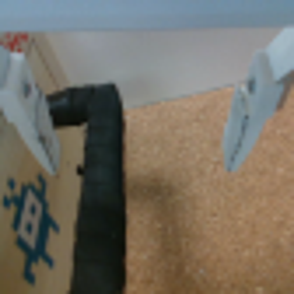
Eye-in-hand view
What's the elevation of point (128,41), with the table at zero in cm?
9.2
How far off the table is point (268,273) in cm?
0.0
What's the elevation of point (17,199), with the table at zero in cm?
13.8
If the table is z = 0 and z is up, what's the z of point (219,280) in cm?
0.0
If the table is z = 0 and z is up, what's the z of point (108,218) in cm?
15.4
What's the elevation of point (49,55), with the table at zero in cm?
13.6
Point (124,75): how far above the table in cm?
5.0
